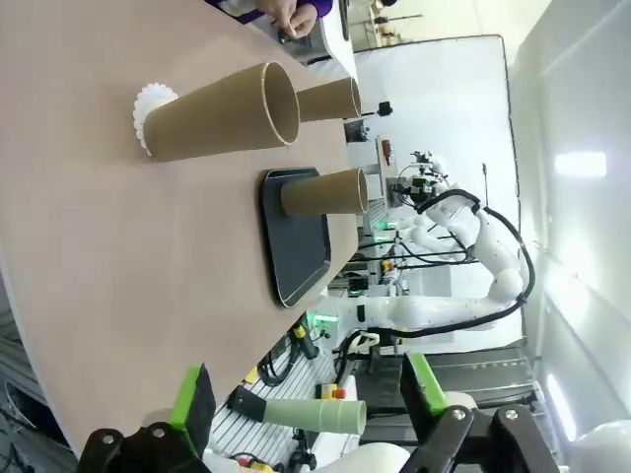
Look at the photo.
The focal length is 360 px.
Question: How much extra distance from the camera does pixel (590,179) have compared with pixel (322,446)?
Answer: 1.451 m

Question: hey which is further back, the light panel at (579,164) or pixel (367,386)
Answer: pixel (367,386)

Question: Give the depth of pixel (124,41) relative to the camera.
Answer: 0.316 m

Question: Pixel (56,225) is how far from the camera?
Answer: 0.249 m

Question: Report the depth value at pixel (15,242).
Answer: 0.209 m

Question: Looking at this photo, what's the depth of pixel (33,47)?
Answer: 0.207 m

Question: What's the as-the-crow-flies distance from the light panel at (579,164) to pixel (322,446)?
Answer: 3.352 m

Question: distance pixel (56,225) and pixel (124,41)
Answer: 0.220 m

